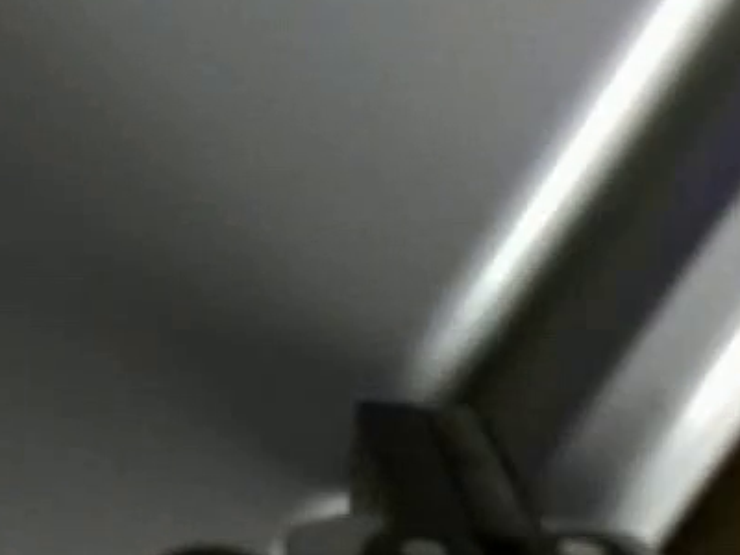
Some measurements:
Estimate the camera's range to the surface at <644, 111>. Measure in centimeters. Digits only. 17.8
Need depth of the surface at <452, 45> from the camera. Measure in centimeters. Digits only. 18.8
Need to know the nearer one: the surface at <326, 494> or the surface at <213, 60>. surface at <326, 494>
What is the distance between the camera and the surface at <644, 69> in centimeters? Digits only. 17.6
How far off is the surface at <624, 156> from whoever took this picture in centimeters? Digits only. 17.8
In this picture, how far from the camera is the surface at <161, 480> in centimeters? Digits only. 19.8
